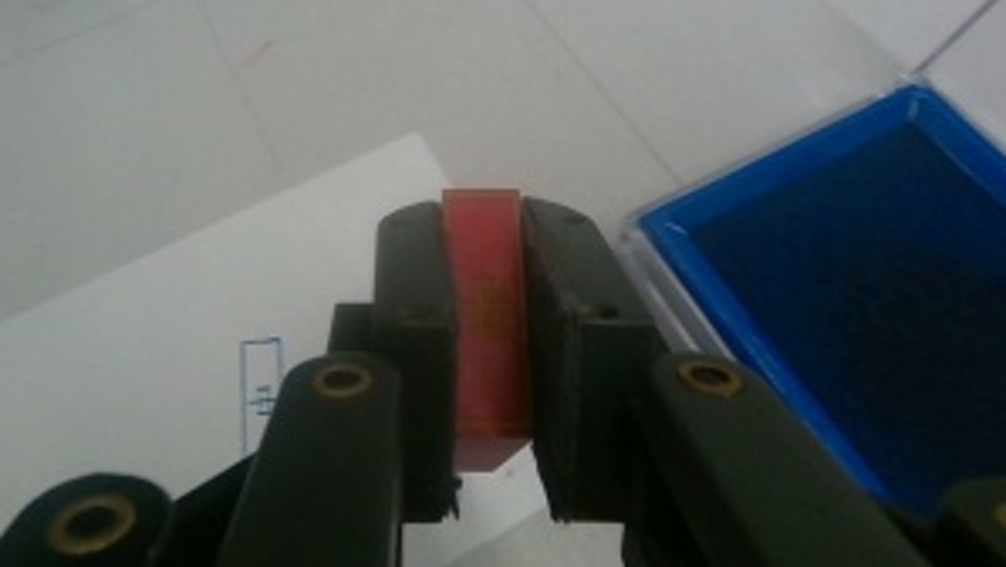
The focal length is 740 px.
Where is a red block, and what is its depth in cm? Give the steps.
Position in the image: (481, 241)
Edge pixels: (480, 189), (495, 468)
Size in pixels = √((495 - 480)² + (468 - 189)²) = 279 px
Actual size ≈ 4.0 cm
Distance = focal length · actual size / size in pixels = 740 · 4.0 / 279 = 10.6 cm
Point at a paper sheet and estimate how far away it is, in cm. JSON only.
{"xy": [96, 386], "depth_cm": 18.1}
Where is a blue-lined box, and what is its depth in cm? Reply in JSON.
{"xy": [876, 261], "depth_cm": 16.1}
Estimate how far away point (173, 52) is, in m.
0.233
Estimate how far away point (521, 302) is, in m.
0.095
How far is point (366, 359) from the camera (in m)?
0.075
